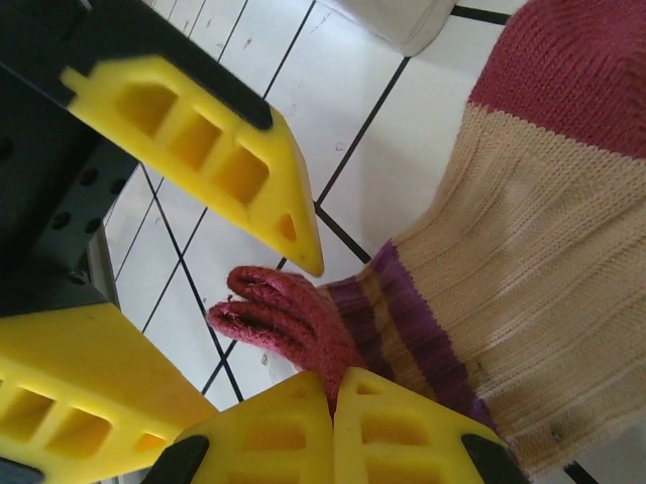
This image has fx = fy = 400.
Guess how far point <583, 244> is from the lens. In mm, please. ~93 millimeters.
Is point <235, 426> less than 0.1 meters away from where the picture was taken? Yes.
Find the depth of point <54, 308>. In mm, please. ~109 millimeters.
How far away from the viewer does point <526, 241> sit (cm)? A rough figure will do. ~10 centimeters.
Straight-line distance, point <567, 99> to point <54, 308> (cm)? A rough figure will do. ~14 centimeters.
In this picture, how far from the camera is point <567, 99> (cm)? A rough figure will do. ~9 centimeters.
